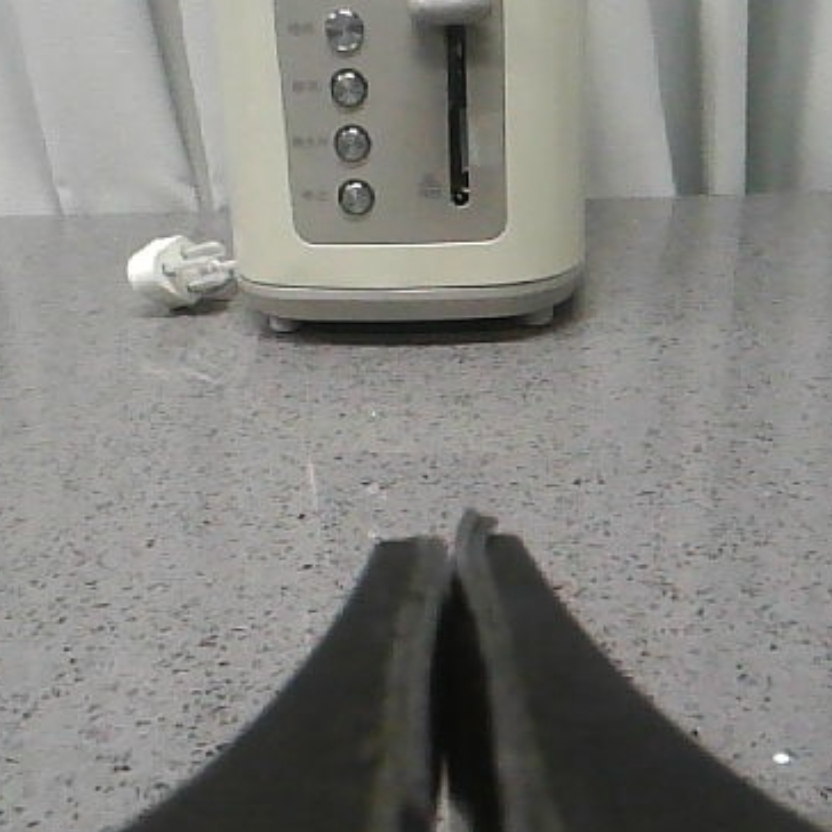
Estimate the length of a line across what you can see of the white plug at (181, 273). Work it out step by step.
Actual size: about 3.2 cm
Edge pixels: (181, 236), (181, 307)
Size in the image = 307 - 236 = 71 px
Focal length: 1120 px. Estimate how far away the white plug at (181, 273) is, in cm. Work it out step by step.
Depth = focal length * actual size / size in the image = 1120 * 3.2 / 71 = 50.5 cm
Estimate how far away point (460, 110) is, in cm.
41.6
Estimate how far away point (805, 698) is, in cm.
24.6
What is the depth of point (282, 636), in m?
0.275
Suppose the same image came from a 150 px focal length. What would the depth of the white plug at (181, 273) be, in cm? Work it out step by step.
Depth = focal length * actual size / size in the image = 150 * 3.2 / 71 = 6.8 cm
